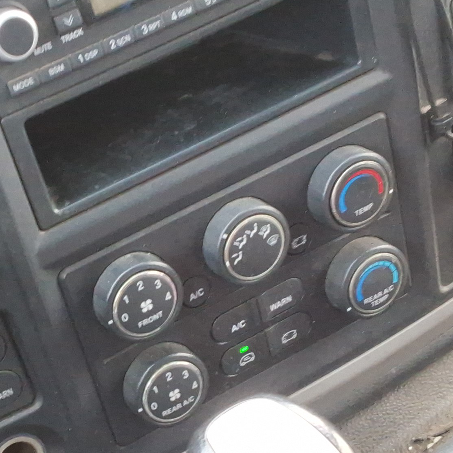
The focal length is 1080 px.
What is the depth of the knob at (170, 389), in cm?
53.8
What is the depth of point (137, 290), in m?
0.496
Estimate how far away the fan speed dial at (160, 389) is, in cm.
53.8
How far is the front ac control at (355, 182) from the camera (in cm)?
53.4
